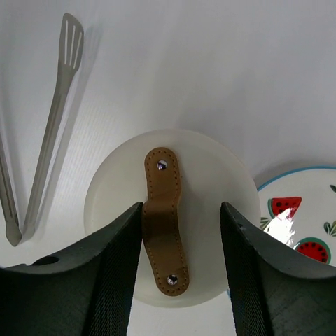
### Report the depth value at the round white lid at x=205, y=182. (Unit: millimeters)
Its depth is about 145mm.

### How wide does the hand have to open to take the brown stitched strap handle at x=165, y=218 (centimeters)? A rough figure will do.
About 2cm.

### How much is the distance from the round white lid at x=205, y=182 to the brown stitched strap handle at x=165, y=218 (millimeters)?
Around 28mm.

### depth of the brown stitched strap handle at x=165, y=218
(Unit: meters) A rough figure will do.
0.14m from the camera.

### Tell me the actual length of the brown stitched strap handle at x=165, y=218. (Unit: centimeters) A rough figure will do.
About 8cm, I think.

